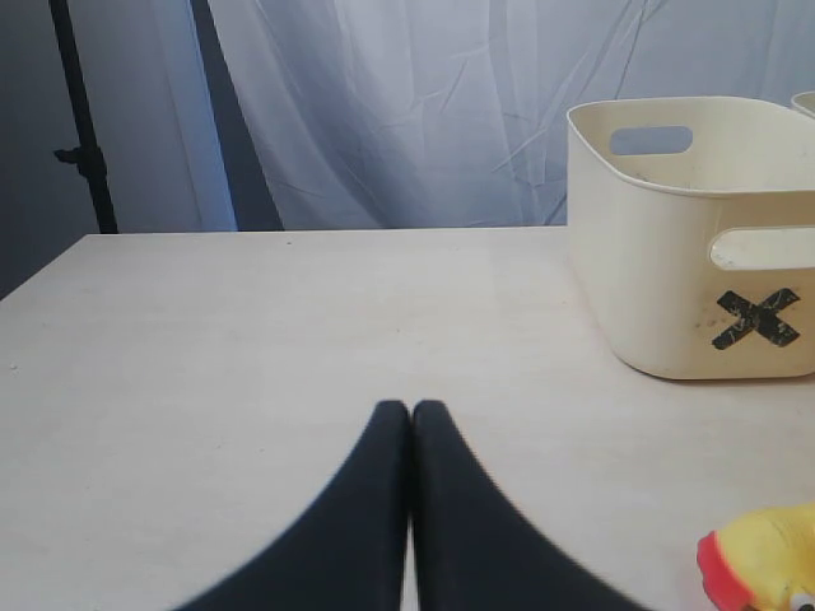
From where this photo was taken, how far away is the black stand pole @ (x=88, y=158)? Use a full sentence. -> The depth of the black stand pole @ (x=88, y=158) is 78.2 cm.
